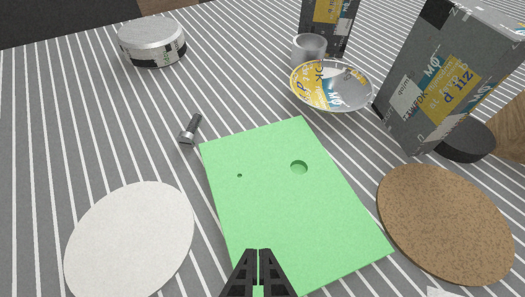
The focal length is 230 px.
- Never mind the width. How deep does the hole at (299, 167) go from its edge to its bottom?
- ~0.3in
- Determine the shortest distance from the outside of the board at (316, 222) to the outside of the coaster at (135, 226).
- ~0.7in
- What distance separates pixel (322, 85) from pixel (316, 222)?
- ~7.0in
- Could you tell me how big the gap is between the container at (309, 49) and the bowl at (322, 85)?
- ~0.2in
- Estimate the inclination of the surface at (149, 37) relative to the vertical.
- ~90°
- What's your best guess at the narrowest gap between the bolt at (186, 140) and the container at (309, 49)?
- ~5.7in
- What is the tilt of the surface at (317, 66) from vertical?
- ~40°
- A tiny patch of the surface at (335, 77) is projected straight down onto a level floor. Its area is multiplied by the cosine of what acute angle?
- ~39°
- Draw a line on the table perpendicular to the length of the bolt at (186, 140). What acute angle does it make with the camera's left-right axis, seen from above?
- ~9°
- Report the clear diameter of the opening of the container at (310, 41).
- ~1.4in
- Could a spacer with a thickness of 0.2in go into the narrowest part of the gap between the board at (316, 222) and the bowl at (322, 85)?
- Yep
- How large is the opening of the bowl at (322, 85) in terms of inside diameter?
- ~3.5in
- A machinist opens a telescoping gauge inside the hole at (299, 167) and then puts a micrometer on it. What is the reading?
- ~0.6in
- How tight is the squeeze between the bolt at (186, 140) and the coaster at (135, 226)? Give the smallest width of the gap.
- ~1.6in
